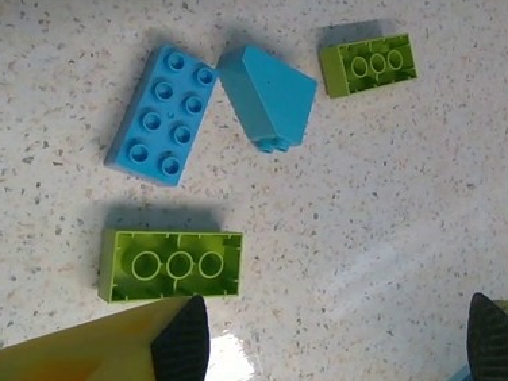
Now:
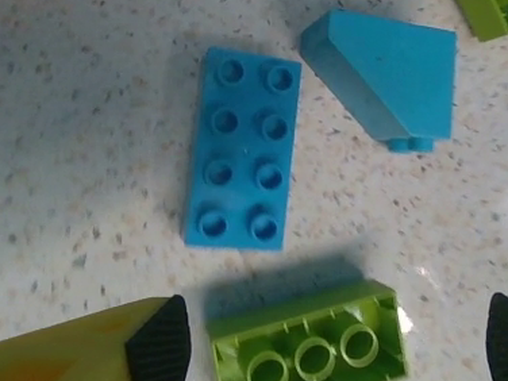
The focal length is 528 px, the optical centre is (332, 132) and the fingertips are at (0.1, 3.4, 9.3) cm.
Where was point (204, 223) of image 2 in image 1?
[133, 151]
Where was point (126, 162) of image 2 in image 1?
[81, 102]
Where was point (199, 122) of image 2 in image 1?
[143, 88]
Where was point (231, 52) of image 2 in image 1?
[178, 50]
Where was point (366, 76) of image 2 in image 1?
[259, 90]
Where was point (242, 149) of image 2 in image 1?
[169, 112]
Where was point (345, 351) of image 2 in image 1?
[201, 267]
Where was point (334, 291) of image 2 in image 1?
[200, 230]
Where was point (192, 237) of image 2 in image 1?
[120, 159]
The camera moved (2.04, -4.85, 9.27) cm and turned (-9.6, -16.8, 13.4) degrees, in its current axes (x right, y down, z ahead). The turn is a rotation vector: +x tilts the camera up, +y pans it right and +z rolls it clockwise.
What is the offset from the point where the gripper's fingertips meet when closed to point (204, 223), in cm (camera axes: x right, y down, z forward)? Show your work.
Match in image 1: (133, 151)
Lens distortion: small
Without the rotation = (133, 151) rotated by (9.6, 16.8, -13.4) degrees = (294, 89)
Parallax in y = 89 − 223 = -134 px
Pixels from centre = 89 − 132 = -43 px
Depth = (focal length × move down − pixels from centre × move ahead) ÷ parallax = (528 × (-4.85) − (-43) × 9.27) ÷ (-134) = (-2560.8 − (-398.61)) ÷ (-134) = -2162.19 ÷ (-134) = 16.1 cm
Right of the camera = (x − centre x) × depth ÷ focal length = (204 − 332) × 16.1 ÷ 528 = -3.9 cm
Down from the camera = (y − centre y) × depth ÷ focal length = (223 − 132) × 16.1 ÷ 528 = 2.8 cm
From the fingertips = (right, down, depth) − fingertips = (-3.9, 2.8, 16.1) − (0.1, 3.4, 9.3) = (-4.0, -0.6, 6.8) cm
Between the fingers? no
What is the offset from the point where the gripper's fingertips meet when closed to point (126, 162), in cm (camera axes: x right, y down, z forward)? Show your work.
Match in image 1: (81, 102)
Lens distortion: small
Without the rotation = (81, 102) rotated by (9.6, 16.8, -13.4) degrees = (239, 56)
Parallax in x = 239 − 126 = 113 px
Pixels from centre = 239 − 332 = -93 px
Depth = (focal length × move right − pixels from centre × move ahead) ÷ parallax = (528 × 2.04 − (-93) × 9.27) ÷ 113 = (1077.12 − (-862.11)) ÷ 113 = 1939.23 ÷ 113 = 17.2 cm
Right of the camera = (x − centre x) × depth ÷ focal length = (126 − 332) × 17.2 ÷ 528 = -6.7 cm
Down from the camera = (y − centre y) × depth ÷ focal length = (162 − 132) × 17.2 ÷ 528 = 1.0 cm
From the fingertips = (right, down, depth) − fingertips = (-6.7, 1.0, 17.2) − (0.1, 3.4, 9.3) = (-6.8, -2.4, 7.9) cm
Between the fingers? no
